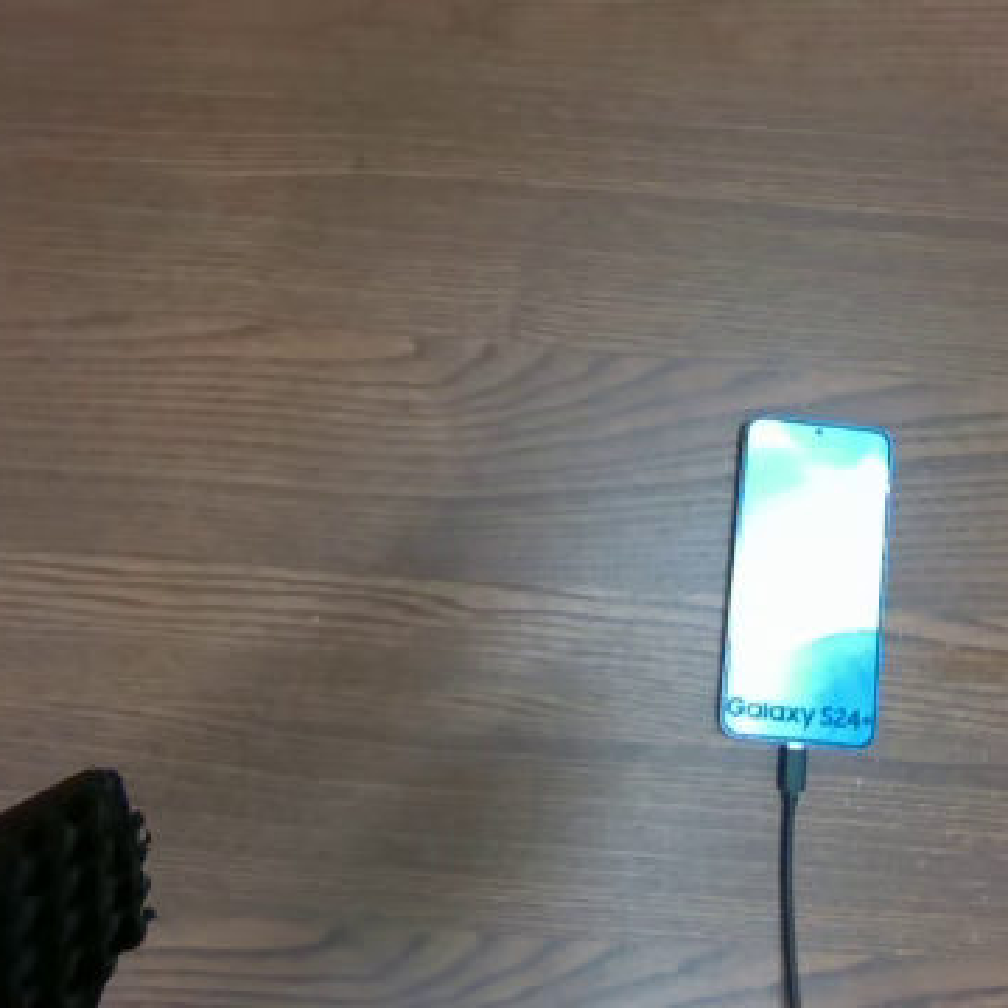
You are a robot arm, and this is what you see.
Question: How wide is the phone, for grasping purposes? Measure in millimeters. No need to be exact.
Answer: 74 mm

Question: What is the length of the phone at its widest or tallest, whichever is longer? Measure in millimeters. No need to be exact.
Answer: 155 mm

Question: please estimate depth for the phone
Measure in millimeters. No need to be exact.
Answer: 454 mm

